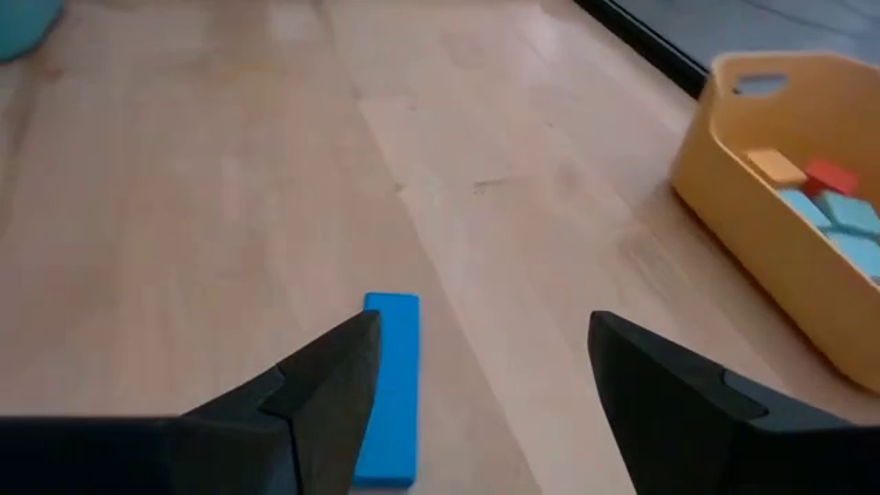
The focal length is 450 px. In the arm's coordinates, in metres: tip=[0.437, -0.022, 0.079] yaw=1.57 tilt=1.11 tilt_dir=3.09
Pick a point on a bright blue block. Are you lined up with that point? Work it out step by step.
Bright blue block: pixel (389, 448)
Where the gripper would land if it went straight down: (447, 450)
Offset right in the image ≈ -0.022 m
Offset up in the image ≈ -0.005 m
Image right, in the arm's axes = (cos(yaw), sin(yaw)) = (cos(1.57), sin(1.57)) = (0.001, 1.000)
Image up, in the arm's axes = (-sin(yaw), cos(yaw)) = (-1.000, 0.001)
Move = offset right · image right + offset up · image up = -0.022 · (0.001, 1.000) + (-0.005) · (-1.000, 0.001) = (0.005, -0.022) m
New position = tip + move = (0.437, -0.022) + (0.005, -0.022) = (0.442, -0.044) m
Length of the move = √(0.005² + (-0.022)²) = 0.023 m
Lined up (within 0.02 m)? 0.023 ≥ 0.02, so no
